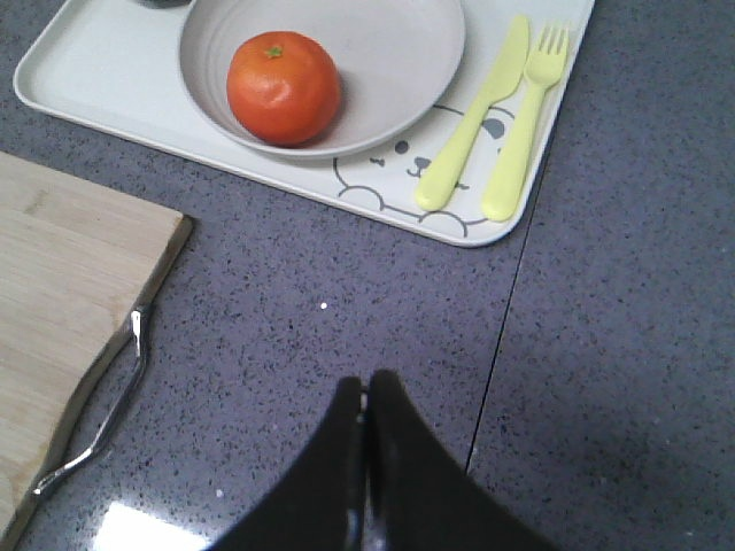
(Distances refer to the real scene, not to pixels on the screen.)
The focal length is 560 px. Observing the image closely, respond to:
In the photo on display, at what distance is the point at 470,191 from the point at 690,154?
145 mm

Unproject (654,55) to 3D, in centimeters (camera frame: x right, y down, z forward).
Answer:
(20.5, -14.6, 40.4)

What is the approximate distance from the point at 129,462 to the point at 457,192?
0.823 ft

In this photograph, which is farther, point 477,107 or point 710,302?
point 477,107

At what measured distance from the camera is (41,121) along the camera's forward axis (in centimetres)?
41.6

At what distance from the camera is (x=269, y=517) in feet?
0.223

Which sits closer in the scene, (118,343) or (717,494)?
(717,494)

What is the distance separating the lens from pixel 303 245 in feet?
1.190

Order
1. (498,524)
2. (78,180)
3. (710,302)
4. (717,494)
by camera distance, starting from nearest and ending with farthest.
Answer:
(498,524), (717,494), (710,302), (78,180)

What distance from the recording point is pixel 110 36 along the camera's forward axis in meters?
0.441

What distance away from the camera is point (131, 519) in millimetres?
303

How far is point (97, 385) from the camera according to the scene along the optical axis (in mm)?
333

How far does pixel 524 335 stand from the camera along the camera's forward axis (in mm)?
330

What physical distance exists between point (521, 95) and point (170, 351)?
28.4 cm

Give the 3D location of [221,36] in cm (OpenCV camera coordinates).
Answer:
(-10.7, -16.9, 42.6)

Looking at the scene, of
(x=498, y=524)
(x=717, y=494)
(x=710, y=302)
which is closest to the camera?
(x=498, y=524)

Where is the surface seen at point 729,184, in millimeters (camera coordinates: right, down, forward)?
(230, -49, 360)

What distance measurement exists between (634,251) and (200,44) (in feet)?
1.073

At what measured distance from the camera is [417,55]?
1.357ft

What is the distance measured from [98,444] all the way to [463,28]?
0.349m

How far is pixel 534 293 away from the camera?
1.115ft

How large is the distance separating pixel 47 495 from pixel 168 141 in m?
0.230
